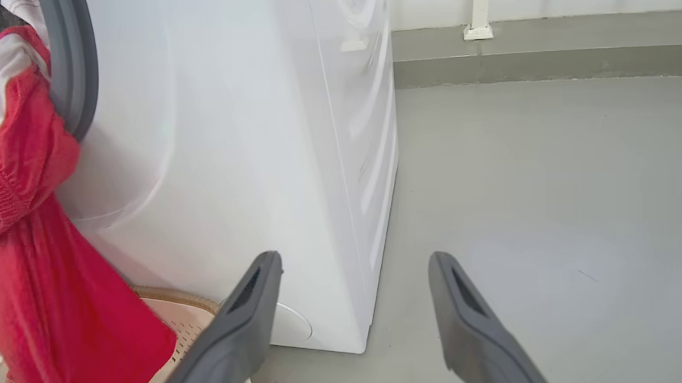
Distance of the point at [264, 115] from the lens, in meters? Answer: 0.223
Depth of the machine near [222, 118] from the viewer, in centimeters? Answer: 23.1
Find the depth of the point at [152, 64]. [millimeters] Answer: 234
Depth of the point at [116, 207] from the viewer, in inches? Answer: 13.4
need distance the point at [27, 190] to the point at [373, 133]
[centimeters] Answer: 31.6
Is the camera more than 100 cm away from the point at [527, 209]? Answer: No
